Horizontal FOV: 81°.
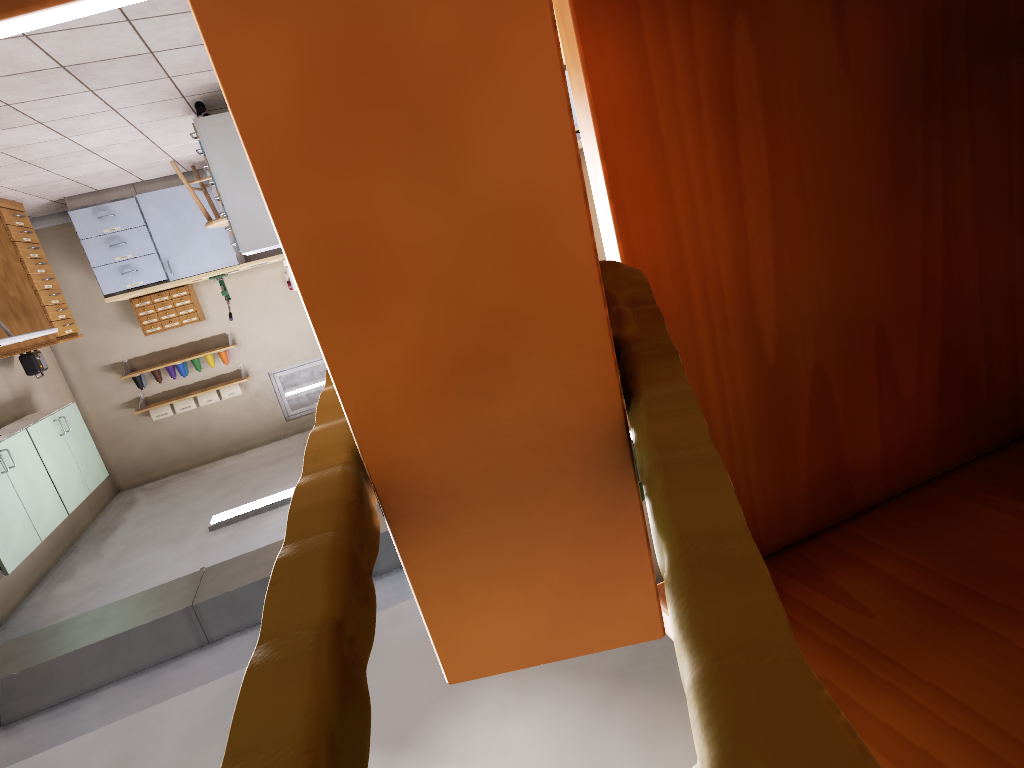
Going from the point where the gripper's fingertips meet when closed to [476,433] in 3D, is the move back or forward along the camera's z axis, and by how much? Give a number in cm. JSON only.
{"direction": "back", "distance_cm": 6.5}

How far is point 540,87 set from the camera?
88mm

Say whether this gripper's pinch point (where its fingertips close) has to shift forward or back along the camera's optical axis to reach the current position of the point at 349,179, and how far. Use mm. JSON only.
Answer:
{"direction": "back", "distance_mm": 82}

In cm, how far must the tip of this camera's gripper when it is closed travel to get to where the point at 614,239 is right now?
14.3

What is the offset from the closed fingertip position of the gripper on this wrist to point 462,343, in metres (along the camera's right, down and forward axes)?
(-0.003, 0.007, -0.071)

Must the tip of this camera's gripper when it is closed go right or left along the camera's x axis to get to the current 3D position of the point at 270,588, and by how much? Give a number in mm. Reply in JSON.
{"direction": "left", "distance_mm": 30}

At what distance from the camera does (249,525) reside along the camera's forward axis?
3.666 metres

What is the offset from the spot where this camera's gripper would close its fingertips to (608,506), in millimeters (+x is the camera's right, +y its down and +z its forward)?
(24, 38, -57)

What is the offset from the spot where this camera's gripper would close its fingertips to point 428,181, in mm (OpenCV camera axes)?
(-7, -17, -81)

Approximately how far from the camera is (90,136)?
3044 millimetres

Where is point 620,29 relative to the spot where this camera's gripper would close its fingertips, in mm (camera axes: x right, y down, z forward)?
(55, -147, 98)

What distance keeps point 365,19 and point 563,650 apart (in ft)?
0.399

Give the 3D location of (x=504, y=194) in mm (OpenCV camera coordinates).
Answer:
(-1, -29, 93)

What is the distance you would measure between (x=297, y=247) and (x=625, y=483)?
2.81 inches

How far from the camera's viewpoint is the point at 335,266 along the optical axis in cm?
9.6

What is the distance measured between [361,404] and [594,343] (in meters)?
0.042

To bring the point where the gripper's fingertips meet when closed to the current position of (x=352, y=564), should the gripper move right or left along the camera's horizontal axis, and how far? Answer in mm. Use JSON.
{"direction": "left", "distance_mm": 19}

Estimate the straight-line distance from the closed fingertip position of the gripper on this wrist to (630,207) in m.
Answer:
0.149

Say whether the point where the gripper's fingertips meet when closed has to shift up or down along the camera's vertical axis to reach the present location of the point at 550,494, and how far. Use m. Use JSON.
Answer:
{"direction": "down", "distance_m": 0.035}

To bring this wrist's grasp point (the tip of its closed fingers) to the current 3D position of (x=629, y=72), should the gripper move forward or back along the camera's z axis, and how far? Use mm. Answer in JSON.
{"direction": "forward", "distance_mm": 103}
